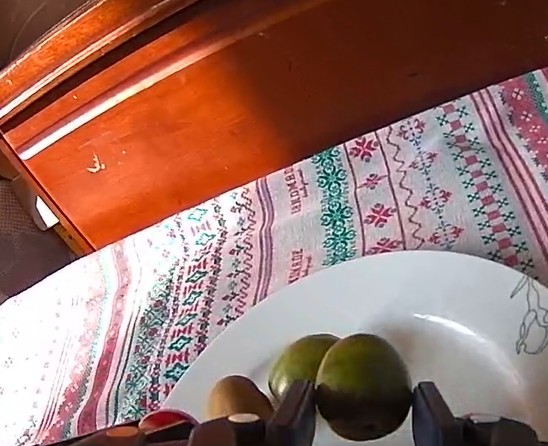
Operator: Need depth of the point at [346, 42] from the camera.
Options: 597 mm | 165 mm | 86 mm | 313 mm
Robot: 313 mm
Operator: Does the point at [547, 407] fall at a range of less than 300 mm from the camera?
Options: Yes | No
Robot: Yes
Operator: Depth reading at the point at [315, 71]?
Options: 190 mm | 328 mm
Robot: 328 mm
Operator: What distance is the point at [254, 184] from the camera at?
Options: 759 mm | 361 mm
Robot: 361 mm
